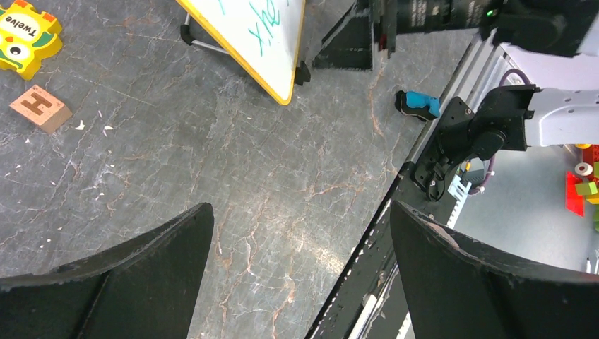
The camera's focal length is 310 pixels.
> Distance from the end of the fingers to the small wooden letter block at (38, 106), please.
29.2 cm.
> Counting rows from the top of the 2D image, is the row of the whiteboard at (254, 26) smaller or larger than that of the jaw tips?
Smaller.
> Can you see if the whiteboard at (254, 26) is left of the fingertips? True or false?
True.
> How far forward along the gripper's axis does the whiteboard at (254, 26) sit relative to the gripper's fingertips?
24.0 cm.
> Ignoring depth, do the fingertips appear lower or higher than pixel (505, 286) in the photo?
Higher.
